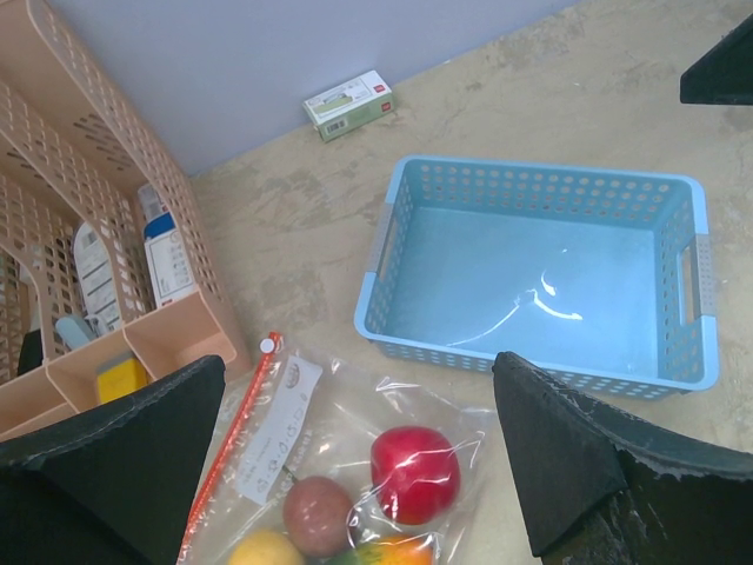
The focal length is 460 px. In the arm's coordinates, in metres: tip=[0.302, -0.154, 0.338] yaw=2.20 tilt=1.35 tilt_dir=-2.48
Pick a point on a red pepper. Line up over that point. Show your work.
Red pepper: pixel (414, 473)
Where the gripper would land: (418, 469)
Offset right in the image ≈ -0.002 m
Offset up in the image ≈ -0.003 m
Image right, in the arm's axes = (cos(yaw), sin(yaw)) = (cos(2.20), sin(2.20)) = (-0.589, 0.808)
Image up, in the arm's axes = (-sin(yaw), cos(yaw)) = (-0.808, -0.589)
Move = offset right × image right + offset up × image up = -0.002 × (-0.589, 0.808) + (-0.003) × (-0.808, -0.589) = (0.004, 0.000) m
Target = tip + move = (0.302, -0.154) + (0.004, 0.000) = (0.306, -0.154) m
Distance to move = √(0.004² + 0.000²) = 0.004 m
Lined up before the move (within 0.02 m)? 0.004 < 0.02, so yes
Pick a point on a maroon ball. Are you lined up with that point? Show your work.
Maroon ball: pixel (315, 514)
Where the gripper would land: (418, 469)
Offset right in the image ≈ -0.089 m
Offset up in the image ≈ -0.030 m
Image right, in the arm's axes = (cos(yaw), sin(yaw)) = (cos(2.20), sin(2.20)) = (-0.589, 0.808)
Image up, in the arm's axes = (-sin(yaw), cos(yaw)) = (-0.808, -0.589)
Move = offset right × image right + offset up × image up = -0.089 × (-0.589, 0.808) + (-0.030) × (-0.808, -0.589) = (0.077, -0.054) m
Target = tip + move = (0.302, -0.154) + (0.077, -0.054) = (0.379, -0.208) m
Distance to move = √(0.077² + (-0.054)²) = 0.094 m
Lined up (within 0.02 m)? 0.094 ≥ 0.02, so no
